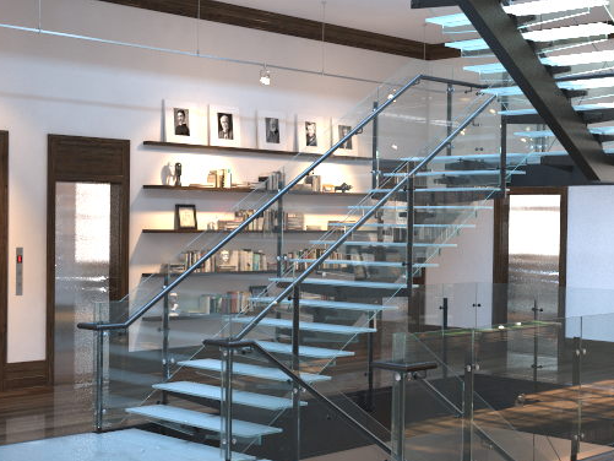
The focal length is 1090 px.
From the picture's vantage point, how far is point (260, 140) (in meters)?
13.7

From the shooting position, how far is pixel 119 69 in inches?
474

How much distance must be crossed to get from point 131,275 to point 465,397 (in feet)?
18.8

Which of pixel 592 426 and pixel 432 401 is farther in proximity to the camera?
pixel 592 426

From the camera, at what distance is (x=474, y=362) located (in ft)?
24.5

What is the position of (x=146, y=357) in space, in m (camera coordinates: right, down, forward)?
(-1.39, 1.10, 9.35)

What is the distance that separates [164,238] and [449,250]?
16.9 feet

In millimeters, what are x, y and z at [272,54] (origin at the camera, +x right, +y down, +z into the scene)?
(-444, -2237, 13892)

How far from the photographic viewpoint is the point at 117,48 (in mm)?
12022

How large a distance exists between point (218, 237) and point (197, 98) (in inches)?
135

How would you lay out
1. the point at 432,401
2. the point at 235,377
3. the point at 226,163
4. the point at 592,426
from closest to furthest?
the point at 432,401 → the point at 235,377 → the point at 592,426 → the point at 226,163

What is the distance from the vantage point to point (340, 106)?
14.9 metres

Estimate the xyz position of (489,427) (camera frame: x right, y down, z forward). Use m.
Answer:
(1.25, 1.35, 7.61)

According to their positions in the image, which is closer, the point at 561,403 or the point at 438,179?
the point at 561,403

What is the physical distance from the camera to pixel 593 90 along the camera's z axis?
9.74m

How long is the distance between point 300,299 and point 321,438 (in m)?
1.13

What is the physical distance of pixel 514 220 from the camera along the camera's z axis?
51.3 feet

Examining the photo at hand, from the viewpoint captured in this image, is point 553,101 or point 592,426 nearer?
point 592,426

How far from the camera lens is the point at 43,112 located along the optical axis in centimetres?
1130

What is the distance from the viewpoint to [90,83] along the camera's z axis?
11.8 m

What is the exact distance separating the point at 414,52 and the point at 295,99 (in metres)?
2.63

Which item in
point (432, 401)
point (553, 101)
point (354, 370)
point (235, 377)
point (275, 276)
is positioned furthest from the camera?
point (354, 370)

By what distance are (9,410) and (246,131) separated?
5.08m
